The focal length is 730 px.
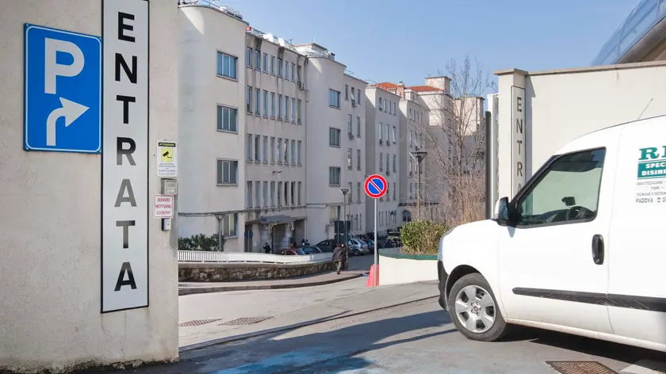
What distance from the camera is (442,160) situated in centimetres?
4156

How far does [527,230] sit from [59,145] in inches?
181

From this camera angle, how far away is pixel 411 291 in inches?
567

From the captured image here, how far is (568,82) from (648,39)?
3.24 meters

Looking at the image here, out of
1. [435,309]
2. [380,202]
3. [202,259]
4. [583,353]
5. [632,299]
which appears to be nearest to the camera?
[632,299]

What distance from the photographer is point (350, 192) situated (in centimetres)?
6294

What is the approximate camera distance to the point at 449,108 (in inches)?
1623

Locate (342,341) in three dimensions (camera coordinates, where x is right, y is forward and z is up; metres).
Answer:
(0.11, 8.86, -1.87)

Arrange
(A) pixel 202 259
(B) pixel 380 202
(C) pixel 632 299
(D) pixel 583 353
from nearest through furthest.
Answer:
(C) pixel 632 299
(D) pixel 583 353
(A) pixel 202 259
(B) pixel 380 202

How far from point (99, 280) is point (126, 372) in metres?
0.93

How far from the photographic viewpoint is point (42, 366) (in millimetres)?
6551

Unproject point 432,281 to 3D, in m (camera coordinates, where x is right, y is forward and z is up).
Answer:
(2.26, 16.59, -2.15)

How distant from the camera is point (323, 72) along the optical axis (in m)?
56.0

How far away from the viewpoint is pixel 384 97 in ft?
238

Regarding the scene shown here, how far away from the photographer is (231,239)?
143 ft

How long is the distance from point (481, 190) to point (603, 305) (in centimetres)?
2233

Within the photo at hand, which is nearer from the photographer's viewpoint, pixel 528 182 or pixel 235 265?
pixel 528 182

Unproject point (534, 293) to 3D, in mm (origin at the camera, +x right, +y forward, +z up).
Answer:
(2005, 7262, -1060)

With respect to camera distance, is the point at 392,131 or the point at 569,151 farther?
the point at 392,131

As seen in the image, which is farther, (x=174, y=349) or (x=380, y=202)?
(x=380, y=202)

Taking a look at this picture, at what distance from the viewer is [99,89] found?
7059mm

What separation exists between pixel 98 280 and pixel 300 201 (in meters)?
48.3

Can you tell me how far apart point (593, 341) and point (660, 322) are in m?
2.11
